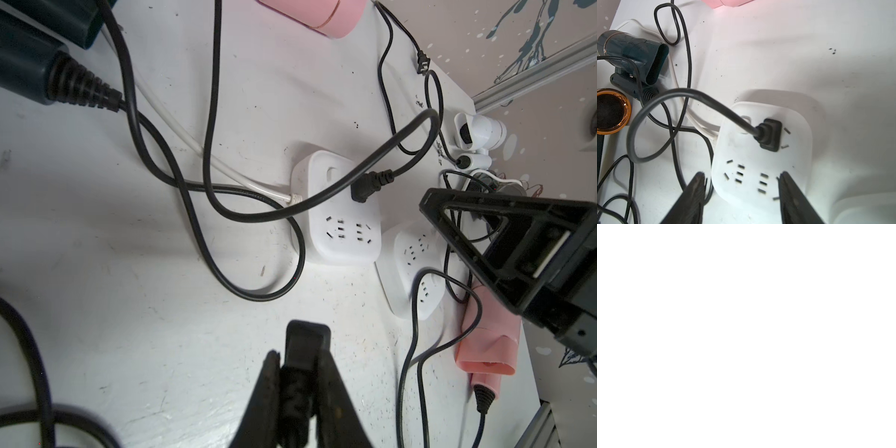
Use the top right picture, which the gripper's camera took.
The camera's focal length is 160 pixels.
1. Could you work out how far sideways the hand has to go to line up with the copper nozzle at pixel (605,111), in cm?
Left: 24.8 centimetres
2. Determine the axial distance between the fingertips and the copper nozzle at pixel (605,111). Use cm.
17.4 centimetres
